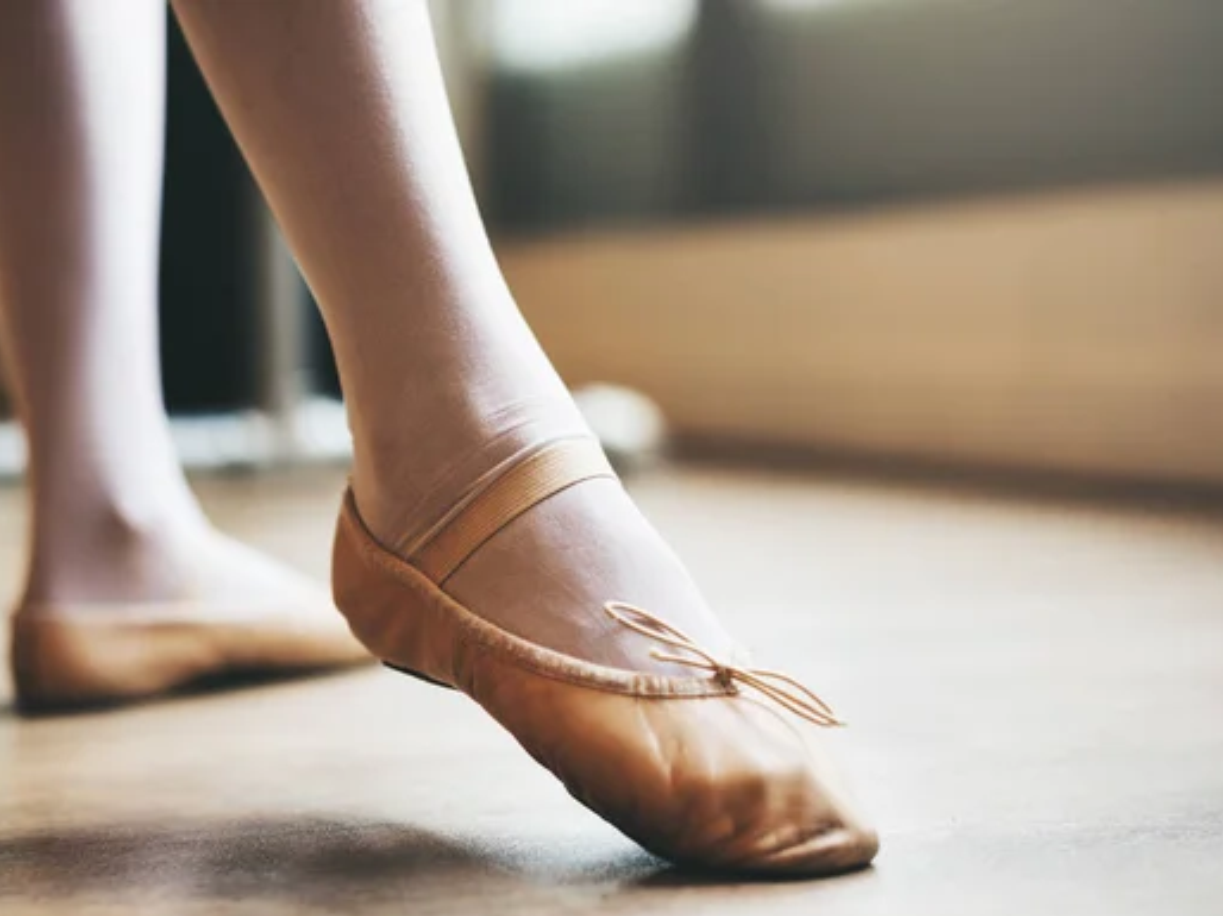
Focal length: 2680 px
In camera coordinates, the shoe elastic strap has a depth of 89cm.
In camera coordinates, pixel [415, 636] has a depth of 91cm.
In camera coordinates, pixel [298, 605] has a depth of 118cm.
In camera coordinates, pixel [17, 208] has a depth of 112cm.
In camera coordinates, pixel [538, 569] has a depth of 87cm.
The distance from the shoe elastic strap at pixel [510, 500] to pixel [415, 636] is 6cm.
